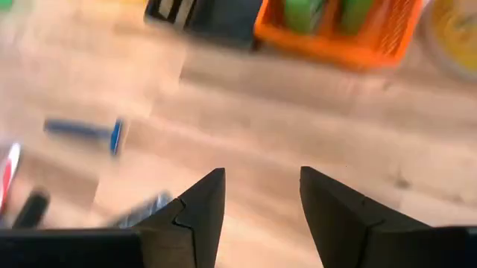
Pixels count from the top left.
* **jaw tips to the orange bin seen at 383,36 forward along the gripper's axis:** 5 in
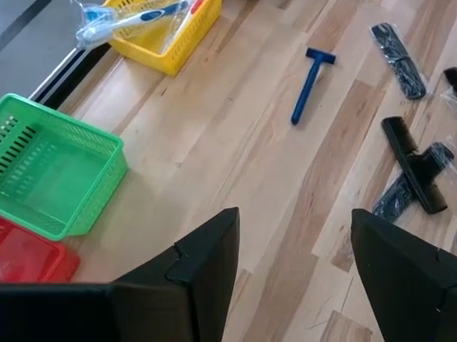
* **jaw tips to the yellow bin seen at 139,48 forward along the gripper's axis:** 11 in
